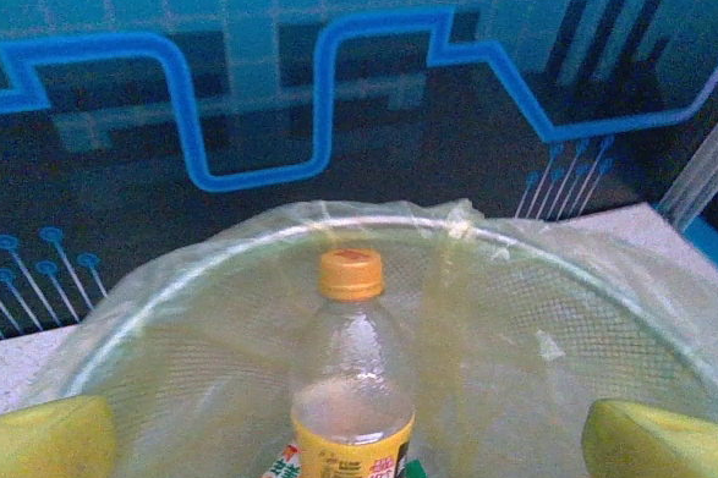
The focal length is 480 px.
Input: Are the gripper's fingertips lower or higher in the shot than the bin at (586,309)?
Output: lower
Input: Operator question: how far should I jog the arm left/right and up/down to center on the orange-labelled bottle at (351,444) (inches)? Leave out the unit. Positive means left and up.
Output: [-0.1, -4.3]
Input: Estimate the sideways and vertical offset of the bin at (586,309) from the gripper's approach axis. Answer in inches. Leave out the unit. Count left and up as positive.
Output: [-4.3, -2.1]
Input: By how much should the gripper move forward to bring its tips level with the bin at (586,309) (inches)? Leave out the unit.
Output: 4.6
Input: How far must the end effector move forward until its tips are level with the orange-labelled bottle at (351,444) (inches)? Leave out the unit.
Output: 3.4
